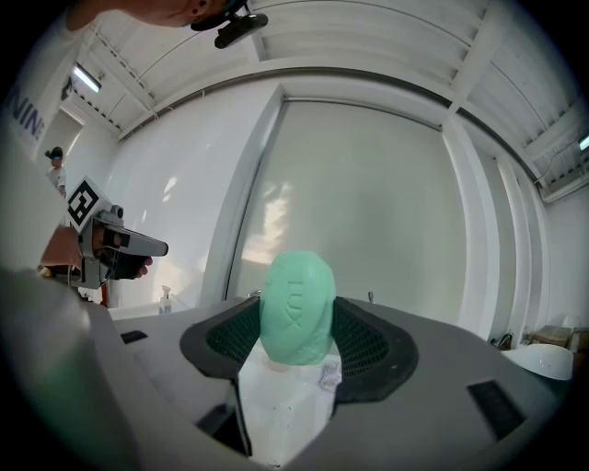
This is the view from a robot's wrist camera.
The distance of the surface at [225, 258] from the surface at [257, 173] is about 57.6 centimeters.
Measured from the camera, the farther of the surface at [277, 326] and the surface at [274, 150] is the surface at [274, 150].
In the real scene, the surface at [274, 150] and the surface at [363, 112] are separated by 85.9 centimeters, point to point.
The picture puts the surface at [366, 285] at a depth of 64.5 centimeters.
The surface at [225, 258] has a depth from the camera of 72.3 centimeters.
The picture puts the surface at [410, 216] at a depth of 68.6 centimeters.
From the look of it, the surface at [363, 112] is 90.2 centimeters from the camera.
